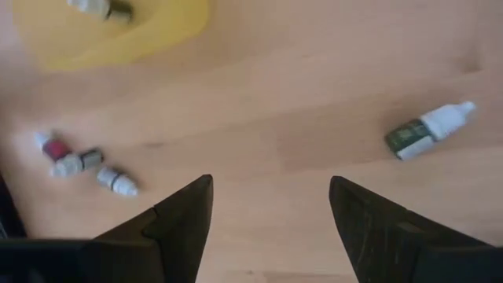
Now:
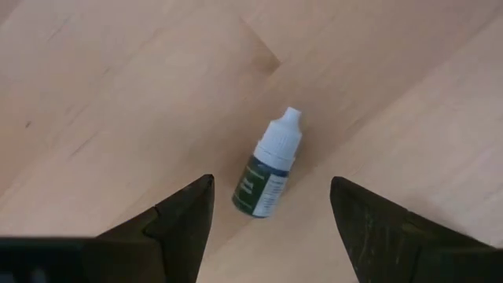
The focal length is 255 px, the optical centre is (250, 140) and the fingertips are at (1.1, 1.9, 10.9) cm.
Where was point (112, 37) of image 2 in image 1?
out of view
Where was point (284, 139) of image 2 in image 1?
[452, 119]
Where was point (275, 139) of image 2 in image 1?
[445, 116]
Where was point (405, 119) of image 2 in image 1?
out of view
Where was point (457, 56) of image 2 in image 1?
out of view
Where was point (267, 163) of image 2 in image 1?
[429, 128]
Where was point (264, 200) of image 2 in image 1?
[410, 149]
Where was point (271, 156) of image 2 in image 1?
[435, 125]
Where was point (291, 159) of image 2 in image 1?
[447, 133]
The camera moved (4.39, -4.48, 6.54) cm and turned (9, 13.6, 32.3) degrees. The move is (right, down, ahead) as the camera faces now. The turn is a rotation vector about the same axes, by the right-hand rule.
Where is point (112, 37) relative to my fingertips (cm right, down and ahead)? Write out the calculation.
Match in image 1: out of view, so can't triangulate
Estimated depth ≈ 11.7 cm
Right of the camera = (x − centre x) × depth / focal length = (112 − 250) × 11.7 / 255 = -6.3 cm
Down from the camera = (y − centre y) × depth / focal length = (37 − 140) × 11.7 / 255 = -4.7 cm
Offset = (right, down, depth) − fingertips = (-6.3, -4.7, 11.7) − (1.1, 1.9, 10.9) = (-7.4, -6.6, 0.8) cm
Would the fingertips close on that exact spot? no
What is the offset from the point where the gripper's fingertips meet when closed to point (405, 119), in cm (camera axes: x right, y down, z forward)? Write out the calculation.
Match in image 1: out of view, so can't triangulate
Estimated depth ≈ 12.3 cm
Right of the camera = (x − centre x) × depth / focal length = (405 − 250) × 12.3 / 255 = 7.5 cm
Down from the camera = (y − centre y) × depth / focal length = (119 − 140) × 12.3 / 255 = -1.0 cm
Offset = (right, down, depth) − fingertips = (7.5, -1.0, 12.3) − (1.1, 1.9, 10.9) = (6.4, -2.9, 1.4) cm
Would the fingertips close on that exact spot? no
